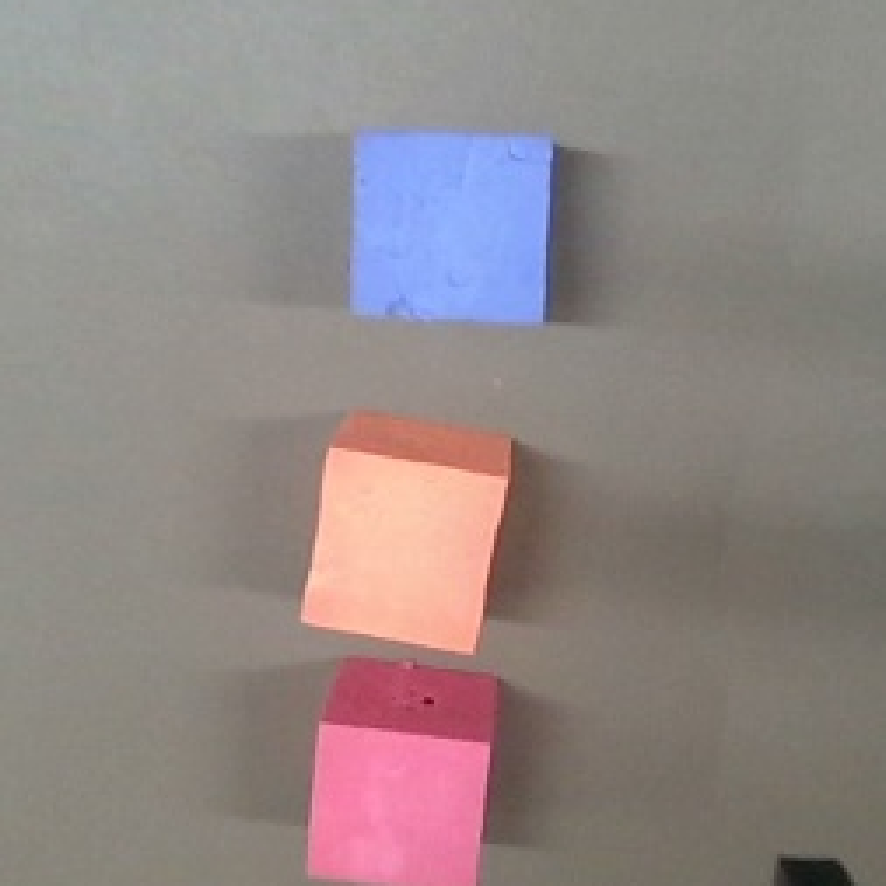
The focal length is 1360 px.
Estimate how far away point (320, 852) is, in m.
0.475
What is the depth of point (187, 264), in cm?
49.5
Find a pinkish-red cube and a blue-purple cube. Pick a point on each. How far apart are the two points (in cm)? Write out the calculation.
Pinkish-red cube: at (404, 740), depth ≈ 46.5 cm
Blue-purple cube: at (453, 204), depth ≈ 42.7 cm
Gap across the image ≈ 17.8 cm
Depth gap = 46.5 − 42.7 = 3.8 cm
Distance = √(gap across the image² + depth gap²) = √(17.8² + 3.8²) = 18.2 cm
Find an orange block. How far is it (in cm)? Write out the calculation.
Pixel: (414, 492)
Edges: (320, 516), (493, 545)
Span in the image = √((493 − 320)² + (545 − 516)²) = 175 px
Actual span ≈ 5.8 cm
Distance from the camera = focal length × actual span ÷ span in the image = 1360 × 5.8 ÷ 175 = 45.1 cm
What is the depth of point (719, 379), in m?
0.493
